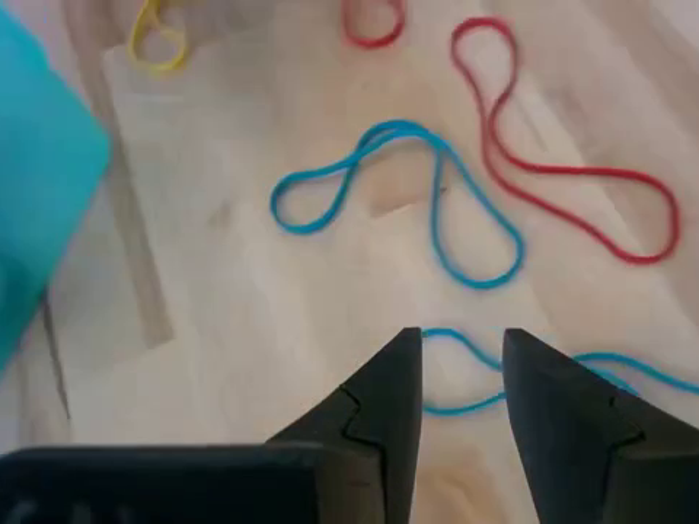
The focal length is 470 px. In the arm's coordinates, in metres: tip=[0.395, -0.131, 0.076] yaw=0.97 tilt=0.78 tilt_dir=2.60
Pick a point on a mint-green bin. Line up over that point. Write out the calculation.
Mint-green bin: at (29, 143)
Where the gripper would land: (461, 394)
Gap right in the picture ~ -0.150 m
Gap up in the picture ~ 0.081 m
Picture right, in the arm's axes = (cos(yaw), sin(yaw)) = (cos(0.97), sin(0.97)) = (0.565, 0.825)
Picture up, in the arm's axes = (-sin(yaw), cos(yaw)) = (-0.825, 0.565)
Move = gap right * picture right + gap up * picture up = -0.150 * (0.565, 0.825) + 0.081 * (-0.825, 0.565) = (-0.152, -0.078) m
Target = tip + move = (0.395, -0.131) + (-0.152, -0.078) = (0.243, -0.209) m
Distance to move = sqrt((-0.152)**2 + (-0.078)**2) = 0.171 m
Lined up before moving (within 0.02 m)? 0.171 >= 0.02, so no
